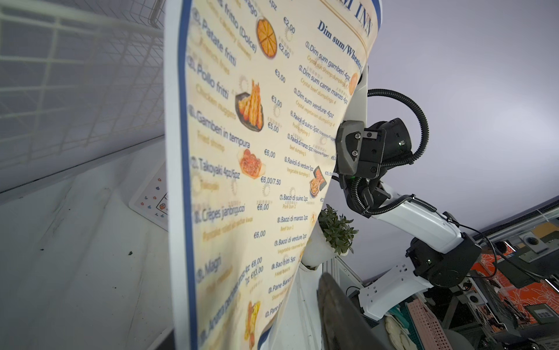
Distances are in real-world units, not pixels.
The spot at x=109, y=257 and the spot at x=279, y=60 sit about 420 millimeters from each other.
As far as I can tell, the spot at x=468, y=219 is 712 millimeters from the camera.
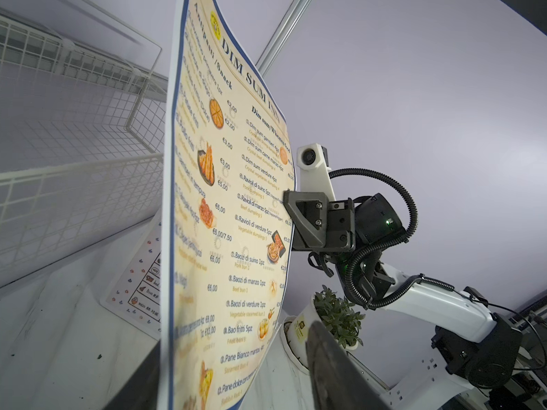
The spot at x=55, y=83 and the spot at x=474, y=143 sit about 884 millimeters from each other.
As far as I can tell, the spot at x=474, y=143 is 672 millimeters from the camera.
